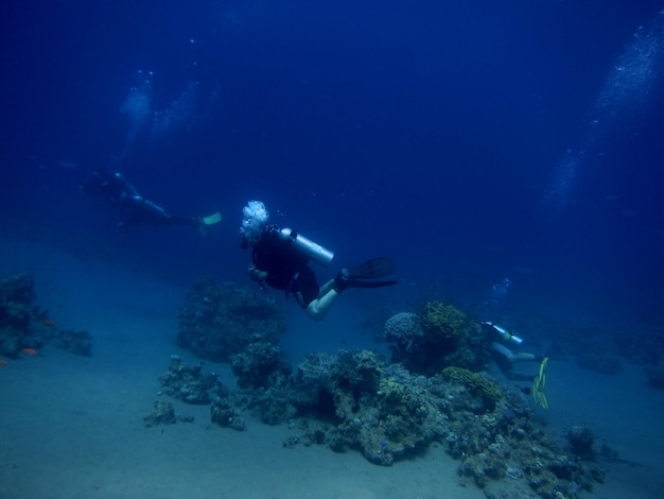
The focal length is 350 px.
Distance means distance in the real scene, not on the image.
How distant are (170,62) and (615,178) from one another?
92.9m

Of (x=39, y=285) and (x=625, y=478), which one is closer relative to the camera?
(x=625, y=478)

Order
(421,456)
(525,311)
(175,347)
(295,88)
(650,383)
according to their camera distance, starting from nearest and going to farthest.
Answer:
(421,456)
(175,347)
(650,383)
(525,311)
(295,88)

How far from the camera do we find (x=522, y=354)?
45.2ft

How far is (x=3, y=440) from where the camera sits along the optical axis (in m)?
5.57

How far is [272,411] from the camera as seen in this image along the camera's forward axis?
761 cm

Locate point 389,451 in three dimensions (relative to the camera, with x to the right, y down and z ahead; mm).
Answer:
(1005, 3514, 6102)

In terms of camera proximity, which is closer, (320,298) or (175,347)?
(320,298)

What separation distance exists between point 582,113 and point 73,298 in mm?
70326

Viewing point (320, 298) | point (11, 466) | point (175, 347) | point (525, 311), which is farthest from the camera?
point (525, 311)

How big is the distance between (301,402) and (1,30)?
271 ft

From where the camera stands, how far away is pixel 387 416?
6.57 metres

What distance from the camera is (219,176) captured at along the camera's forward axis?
251 feet

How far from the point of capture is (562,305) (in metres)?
46.4

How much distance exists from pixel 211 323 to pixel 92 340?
13.7ft

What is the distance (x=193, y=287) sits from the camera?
1762 cm

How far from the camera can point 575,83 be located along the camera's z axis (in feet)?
163

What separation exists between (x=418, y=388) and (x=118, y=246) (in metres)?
33.7

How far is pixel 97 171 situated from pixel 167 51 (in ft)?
198

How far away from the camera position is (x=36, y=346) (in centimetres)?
1059

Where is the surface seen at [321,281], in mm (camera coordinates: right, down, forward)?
(-1074, 3449, 37406)

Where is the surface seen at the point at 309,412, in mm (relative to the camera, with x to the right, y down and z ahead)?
(-493, 3519, 7582)
